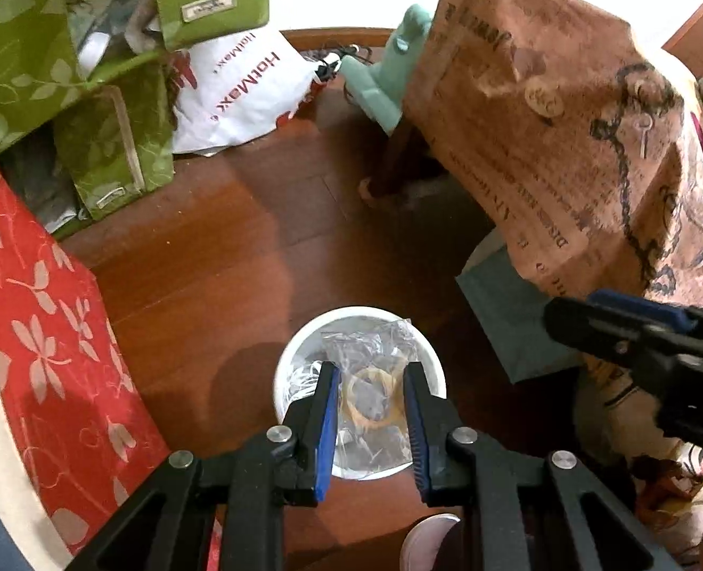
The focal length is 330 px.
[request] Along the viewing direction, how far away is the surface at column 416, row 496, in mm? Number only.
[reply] 450
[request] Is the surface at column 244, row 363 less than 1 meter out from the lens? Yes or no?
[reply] yes
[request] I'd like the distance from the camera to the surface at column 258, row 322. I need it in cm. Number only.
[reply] 49.8
